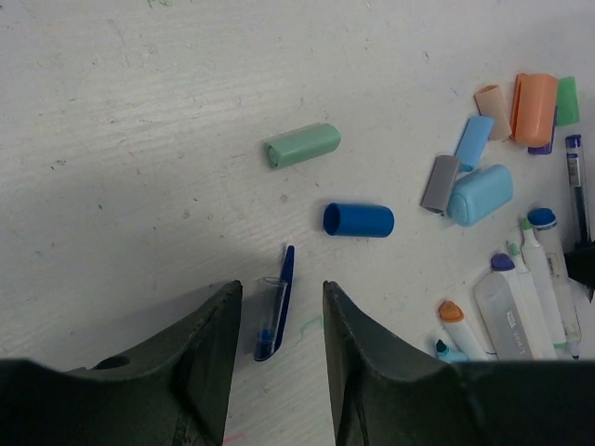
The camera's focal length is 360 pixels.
How big is the green cap at (317, 139) along its longest side, in inches?
Answer: 1.3 inches.
How wide is the green cap at (317, 139) from the gripper's point of view, in inches?
Answer: 0.5 inches.
Which is further into the scene, the dark blue cap at (500, 260) or the green cap at (317, 139)?
Answer: The dark blue cap.
